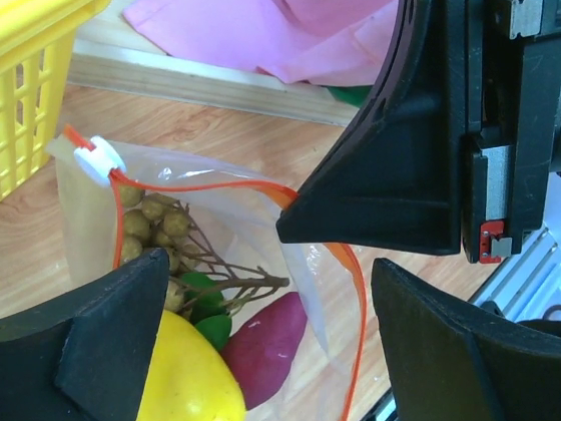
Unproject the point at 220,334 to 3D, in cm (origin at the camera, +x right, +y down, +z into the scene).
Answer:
(-3.5, 7.2, 22.5)

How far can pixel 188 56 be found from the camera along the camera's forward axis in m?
0.434

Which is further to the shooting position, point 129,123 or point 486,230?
point 129,123

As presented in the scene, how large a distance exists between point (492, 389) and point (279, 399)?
0.352 meters

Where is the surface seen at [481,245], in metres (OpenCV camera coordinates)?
(0.073, 0.013, 0.143)

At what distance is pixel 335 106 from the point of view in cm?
47.0

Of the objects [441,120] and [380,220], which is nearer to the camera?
[441,120]

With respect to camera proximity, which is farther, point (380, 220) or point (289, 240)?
point (289, 240)

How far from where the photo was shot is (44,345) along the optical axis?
0.068m

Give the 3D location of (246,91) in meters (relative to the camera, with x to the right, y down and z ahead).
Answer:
(-0.036, -0.127, 0.419)

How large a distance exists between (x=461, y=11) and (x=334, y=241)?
0.339 ft

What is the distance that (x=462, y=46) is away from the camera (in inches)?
4.49

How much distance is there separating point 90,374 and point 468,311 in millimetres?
89

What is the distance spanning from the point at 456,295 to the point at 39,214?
0.501 meters

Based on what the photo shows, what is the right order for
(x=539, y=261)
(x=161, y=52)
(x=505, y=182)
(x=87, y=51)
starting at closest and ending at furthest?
(x=505, y=182), (x=87, y=51), (x=161, y=52), (x=539, y=261)

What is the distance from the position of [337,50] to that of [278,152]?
0.437ft

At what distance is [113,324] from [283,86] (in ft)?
1.208

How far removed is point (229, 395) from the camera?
7.66 inches

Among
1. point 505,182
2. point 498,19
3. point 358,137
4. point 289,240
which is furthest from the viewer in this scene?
point 289,240

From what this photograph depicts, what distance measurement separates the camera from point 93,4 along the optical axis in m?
0.165

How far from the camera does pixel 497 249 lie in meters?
0.141

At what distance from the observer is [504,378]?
0.065 m

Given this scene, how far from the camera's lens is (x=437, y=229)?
15.9cm
